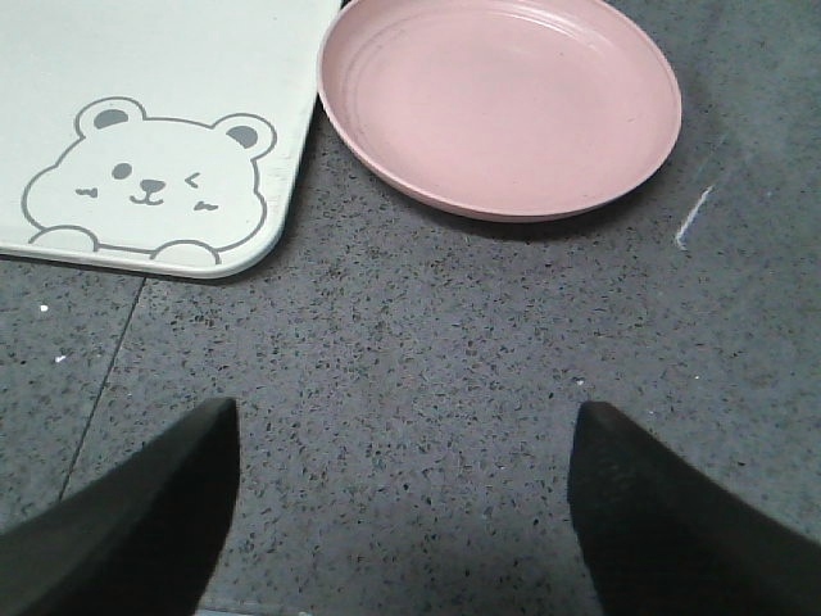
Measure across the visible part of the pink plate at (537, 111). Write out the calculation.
Real size ≈ 18.7 cm
Opposite edges: (327, 111), (680, 111)
Size in pixels = 680 − 327 = 353 px
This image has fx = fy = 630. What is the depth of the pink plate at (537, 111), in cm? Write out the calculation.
Distance from the camera = focal length × real size ÷ size in pixels = 630 × 18.7 ÷ 353 = 33.4 cm
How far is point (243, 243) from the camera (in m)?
0.304
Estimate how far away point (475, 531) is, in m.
0.246
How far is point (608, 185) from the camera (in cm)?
32.4
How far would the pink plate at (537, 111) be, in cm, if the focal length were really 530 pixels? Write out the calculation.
Distance from the camera = focal length × real size ÷ size in pixels = 530 × 18.7 ÷ 353 = 28.1 cm
